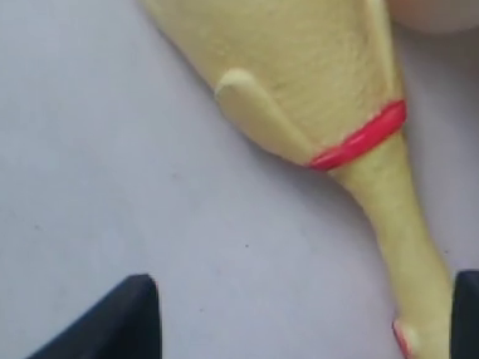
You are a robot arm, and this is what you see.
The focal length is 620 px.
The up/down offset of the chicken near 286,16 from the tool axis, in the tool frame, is 4 cm up.
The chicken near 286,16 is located 13 cm from the end effector's fingertips.
